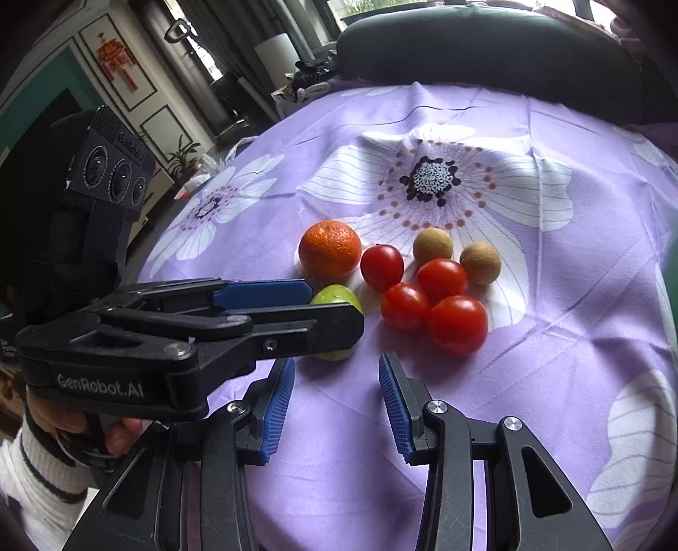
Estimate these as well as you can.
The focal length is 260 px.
Is the orange at pixel (330, 247) wider than 62mm across?
No.
Compared to the orange at pixel (330, 247), does the purple flower-printed cloth at pixel (561, 318) lie to the left or the right in this wrist-camera image?
Right.
